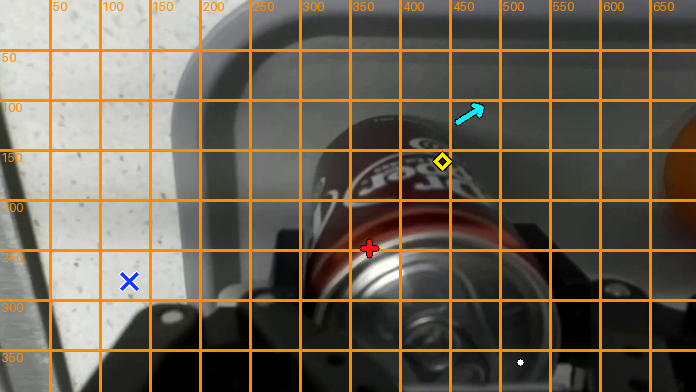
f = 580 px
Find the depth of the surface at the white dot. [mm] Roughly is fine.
136
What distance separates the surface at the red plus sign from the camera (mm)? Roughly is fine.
132
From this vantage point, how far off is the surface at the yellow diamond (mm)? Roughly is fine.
173
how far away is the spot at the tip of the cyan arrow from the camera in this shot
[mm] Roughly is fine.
219
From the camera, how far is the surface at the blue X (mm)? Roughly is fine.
252
